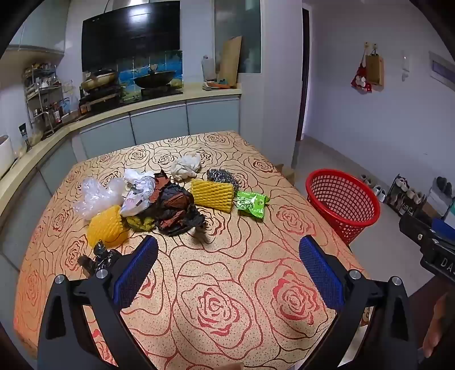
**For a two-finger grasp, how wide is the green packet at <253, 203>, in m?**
0.05 m

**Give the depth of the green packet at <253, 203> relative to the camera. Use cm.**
29 cm

